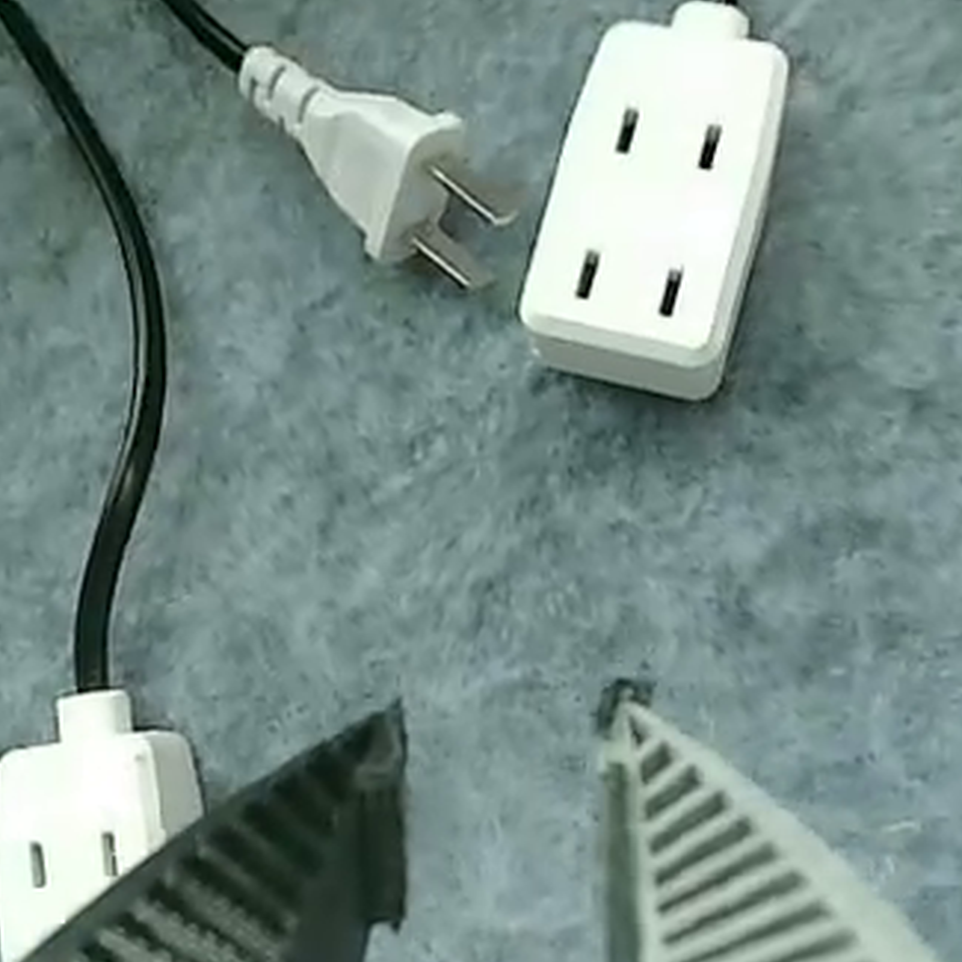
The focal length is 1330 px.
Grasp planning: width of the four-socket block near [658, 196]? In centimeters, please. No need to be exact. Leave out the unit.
3
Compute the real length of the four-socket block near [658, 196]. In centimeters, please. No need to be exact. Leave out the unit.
6
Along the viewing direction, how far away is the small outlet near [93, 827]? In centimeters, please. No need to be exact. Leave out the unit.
20
